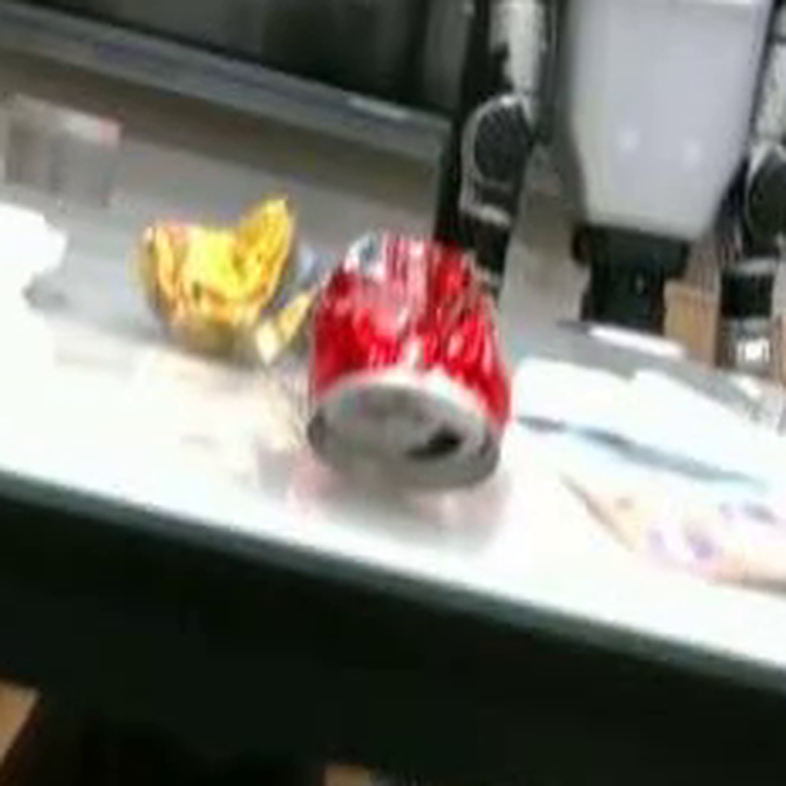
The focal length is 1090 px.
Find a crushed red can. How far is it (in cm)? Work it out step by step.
Location: (408, 384)
Endpoints: (309, 360), (503, 360)
Size in the image = 503 - 309 = 194 px
Physical size ≈ 5.2 cm
Distance from the camera = focal length × physical size / size in the image = 1090 × 5.2 / 194 = 29.2 cm
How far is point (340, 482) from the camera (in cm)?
31.9
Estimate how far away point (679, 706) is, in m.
0.275
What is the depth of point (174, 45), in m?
2.426
